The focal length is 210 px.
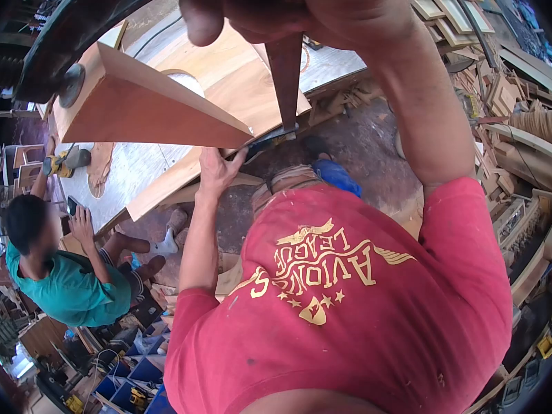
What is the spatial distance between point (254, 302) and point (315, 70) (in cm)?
49.3

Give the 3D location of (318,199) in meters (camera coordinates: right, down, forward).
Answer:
(0.079, -0.014, 0.392)

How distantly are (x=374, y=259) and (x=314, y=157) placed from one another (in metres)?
1.099

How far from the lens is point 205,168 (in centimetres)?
40.4

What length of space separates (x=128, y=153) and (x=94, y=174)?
18.1 centimetres

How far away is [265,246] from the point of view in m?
0.350

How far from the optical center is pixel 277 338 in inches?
6.82

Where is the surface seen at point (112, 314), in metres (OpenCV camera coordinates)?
(-0.825, 0.555, 0.731)

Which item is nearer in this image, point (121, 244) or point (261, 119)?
point (261, 119)

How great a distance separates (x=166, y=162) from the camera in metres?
0.501

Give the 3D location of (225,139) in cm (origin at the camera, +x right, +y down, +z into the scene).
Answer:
(-7.7, -10.4, 31.2)

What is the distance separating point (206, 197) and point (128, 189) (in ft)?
1.061

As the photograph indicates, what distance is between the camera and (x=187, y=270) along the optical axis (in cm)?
38.9

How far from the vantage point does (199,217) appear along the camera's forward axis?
16.58 inches

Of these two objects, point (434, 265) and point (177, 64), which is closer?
point (434, 265)

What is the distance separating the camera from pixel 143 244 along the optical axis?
1.184 meters

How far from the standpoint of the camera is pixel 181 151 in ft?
1.614

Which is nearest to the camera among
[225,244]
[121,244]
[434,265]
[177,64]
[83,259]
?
[434,265]

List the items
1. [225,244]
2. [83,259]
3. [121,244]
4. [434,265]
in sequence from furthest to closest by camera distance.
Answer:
[225,244] > [121,244] > [83,259] > [434,265]

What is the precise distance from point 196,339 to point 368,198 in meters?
1.303

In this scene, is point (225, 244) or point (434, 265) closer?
point (434, 265)

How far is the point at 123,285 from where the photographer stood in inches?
31.31

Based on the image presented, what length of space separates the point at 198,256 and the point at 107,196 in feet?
1.480
